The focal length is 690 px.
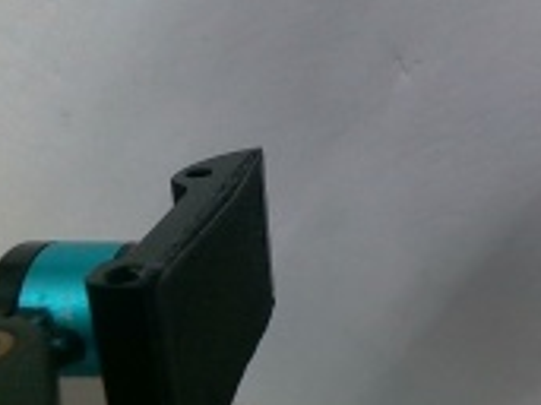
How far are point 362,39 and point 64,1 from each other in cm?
6.0

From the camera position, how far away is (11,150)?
161mm

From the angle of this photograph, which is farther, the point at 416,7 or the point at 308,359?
the point at 308,359

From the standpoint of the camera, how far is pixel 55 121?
0.15m

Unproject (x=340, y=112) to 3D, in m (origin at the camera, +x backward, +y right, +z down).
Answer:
(-0.136, 0.014, -0.018)

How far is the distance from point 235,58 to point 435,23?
1.57 inches

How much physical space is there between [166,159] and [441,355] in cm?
7.1

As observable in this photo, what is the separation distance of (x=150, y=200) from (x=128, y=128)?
1.6cm

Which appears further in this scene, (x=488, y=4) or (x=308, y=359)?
(x=308, y=359)

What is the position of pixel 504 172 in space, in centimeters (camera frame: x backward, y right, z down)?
(-12.9, 4.6, -0.6)

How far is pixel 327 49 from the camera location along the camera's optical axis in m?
0.13

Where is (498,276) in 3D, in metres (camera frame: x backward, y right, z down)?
(-0.136, 0.047, 0.015)

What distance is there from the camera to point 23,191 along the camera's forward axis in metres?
0.16

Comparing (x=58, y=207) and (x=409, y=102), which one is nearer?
(x=409, y=102)

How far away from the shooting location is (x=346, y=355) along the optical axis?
0.502ft

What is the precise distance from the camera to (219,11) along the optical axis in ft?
0.45

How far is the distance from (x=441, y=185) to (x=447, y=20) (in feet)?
0.11

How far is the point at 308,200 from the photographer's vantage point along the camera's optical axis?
0.472ft

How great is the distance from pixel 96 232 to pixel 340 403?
0.214 ft

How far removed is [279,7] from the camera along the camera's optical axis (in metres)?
0.13

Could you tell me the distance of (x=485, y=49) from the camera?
12.3 cm
